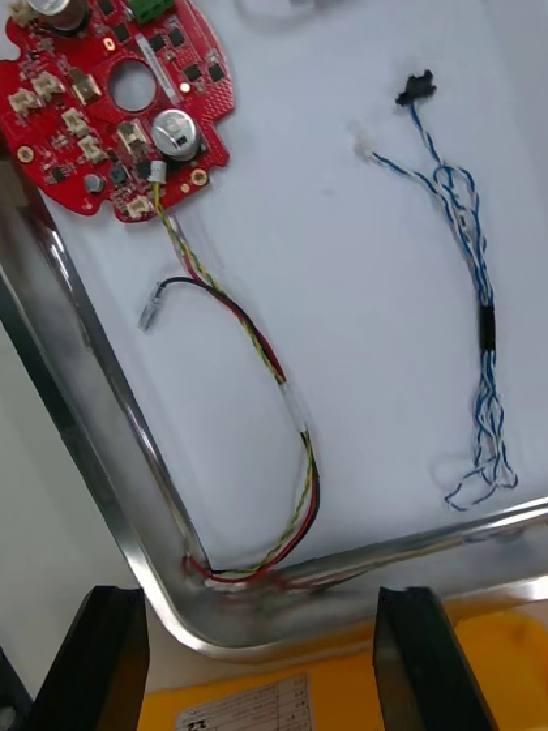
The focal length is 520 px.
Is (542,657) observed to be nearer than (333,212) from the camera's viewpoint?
No

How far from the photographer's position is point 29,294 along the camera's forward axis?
204mm

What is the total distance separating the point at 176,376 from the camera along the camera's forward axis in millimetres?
232

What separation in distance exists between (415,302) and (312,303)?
0.042 metres

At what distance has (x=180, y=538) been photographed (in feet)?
0.817

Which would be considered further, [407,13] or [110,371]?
[110,371]

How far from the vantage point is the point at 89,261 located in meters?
0.221

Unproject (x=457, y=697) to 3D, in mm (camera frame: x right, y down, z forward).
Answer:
(29, 52, 82)

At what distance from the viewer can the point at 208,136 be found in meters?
0.196

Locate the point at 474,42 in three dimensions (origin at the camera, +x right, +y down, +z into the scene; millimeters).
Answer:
(72, -116, 182)

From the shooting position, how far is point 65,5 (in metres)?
0.171

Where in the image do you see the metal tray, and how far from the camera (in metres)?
(393, 560), 0.241 metres

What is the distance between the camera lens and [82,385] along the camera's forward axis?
0.711ft

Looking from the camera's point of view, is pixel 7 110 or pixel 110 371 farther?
pixel 110 371

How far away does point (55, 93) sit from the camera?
190mm

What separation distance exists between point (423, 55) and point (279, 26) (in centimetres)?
5.4

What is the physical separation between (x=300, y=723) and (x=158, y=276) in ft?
0.696

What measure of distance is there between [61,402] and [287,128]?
0.142 meters
